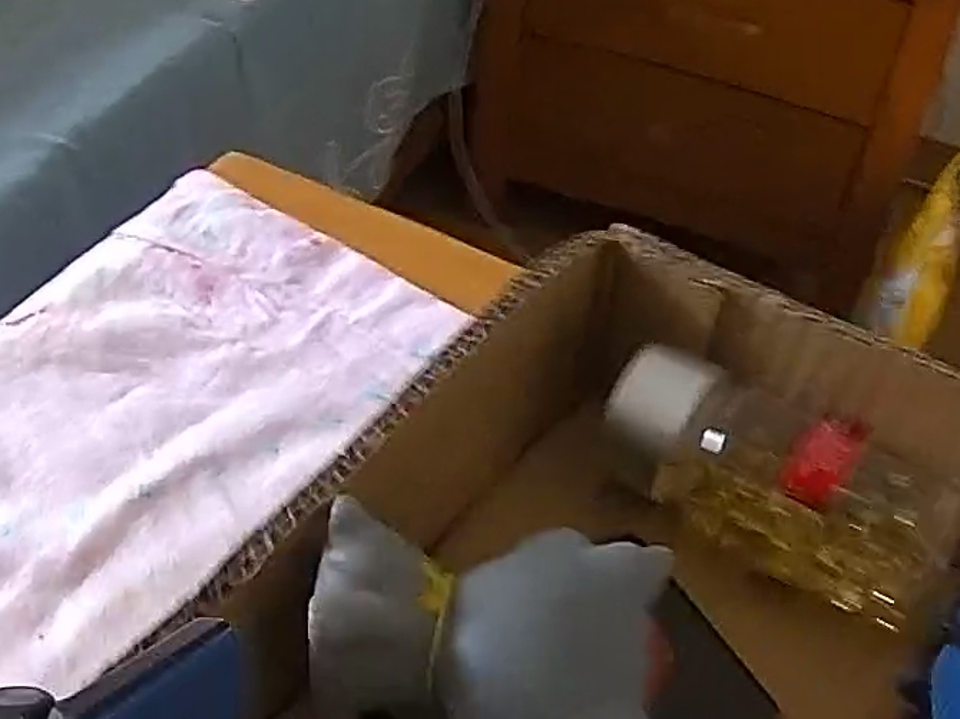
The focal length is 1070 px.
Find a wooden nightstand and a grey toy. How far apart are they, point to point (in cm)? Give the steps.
Wooden nightstand: at (714, 37), depth ≈ 101.7 cm
Grey toy: at (530, 650), depth ≈ 20.6 cm
Offset in the image plane ≈ 42.2 cm
Depth offset = 101.7 - 20.6 = 81.1 cm
Total distance = √(offset in the image plane² + depth offset²) = √(42.2² + 81.1²) = 91.4 cm
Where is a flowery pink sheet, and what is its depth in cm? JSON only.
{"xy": [101, 450], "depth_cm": 29.9}
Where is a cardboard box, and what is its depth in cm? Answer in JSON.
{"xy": [490, 450], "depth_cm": 28.0}
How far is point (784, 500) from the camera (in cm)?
25.8
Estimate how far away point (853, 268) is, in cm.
116.3
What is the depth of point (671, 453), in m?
0.267
